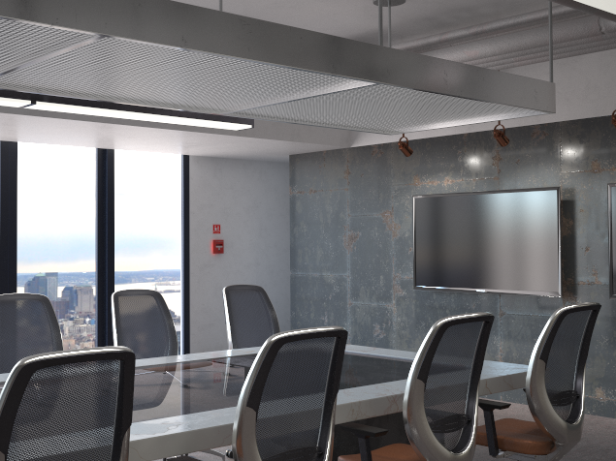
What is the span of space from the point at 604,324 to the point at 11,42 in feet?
18.6

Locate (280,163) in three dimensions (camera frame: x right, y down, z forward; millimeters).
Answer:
(-362, -891, 11357)

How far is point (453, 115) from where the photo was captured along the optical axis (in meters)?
5.77

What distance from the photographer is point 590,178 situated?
7.55 meters

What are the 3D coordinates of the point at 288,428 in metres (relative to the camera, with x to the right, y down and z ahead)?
(-0.08, 0.76, 3.29)

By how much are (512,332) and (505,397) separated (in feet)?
2.01

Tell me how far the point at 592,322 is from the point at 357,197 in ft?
16.5

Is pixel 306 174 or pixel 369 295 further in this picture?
pixel 306 174

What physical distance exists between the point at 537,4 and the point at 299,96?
2929 mm

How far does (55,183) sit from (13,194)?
52cm

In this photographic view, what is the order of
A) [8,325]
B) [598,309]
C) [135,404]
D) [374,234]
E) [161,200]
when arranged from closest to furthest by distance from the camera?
[135,404], [598,309], [8,325], [374,234], [161,200]

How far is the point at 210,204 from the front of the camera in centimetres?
1053

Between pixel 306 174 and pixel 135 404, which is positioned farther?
pixel 306 174

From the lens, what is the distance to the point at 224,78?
4364mm

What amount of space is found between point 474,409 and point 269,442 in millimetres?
1195

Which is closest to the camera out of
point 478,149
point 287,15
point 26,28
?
point 26,28

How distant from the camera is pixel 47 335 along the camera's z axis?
209 inches

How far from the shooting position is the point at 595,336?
24.6ft

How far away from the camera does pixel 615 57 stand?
739 cm

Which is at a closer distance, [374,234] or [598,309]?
[598,309]

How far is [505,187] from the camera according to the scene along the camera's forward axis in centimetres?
815

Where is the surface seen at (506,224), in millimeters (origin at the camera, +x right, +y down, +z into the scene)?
(1805, -59, 7986)

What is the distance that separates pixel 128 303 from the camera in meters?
5.71
